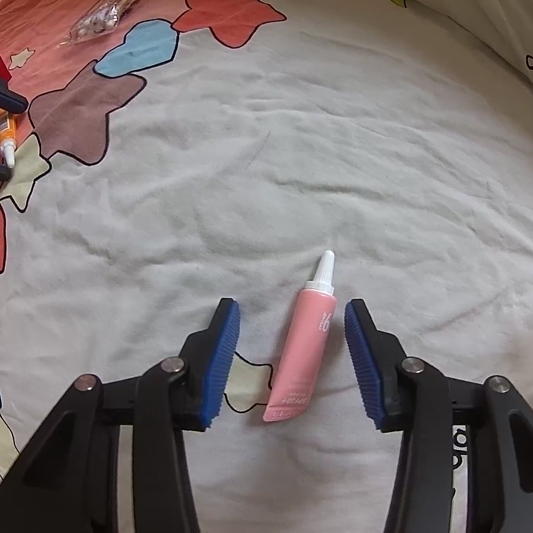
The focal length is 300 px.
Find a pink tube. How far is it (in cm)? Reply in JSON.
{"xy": [302, 357], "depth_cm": 11.3}
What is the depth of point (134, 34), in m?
0.159
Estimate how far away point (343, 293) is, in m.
0.130
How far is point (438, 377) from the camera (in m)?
0.066
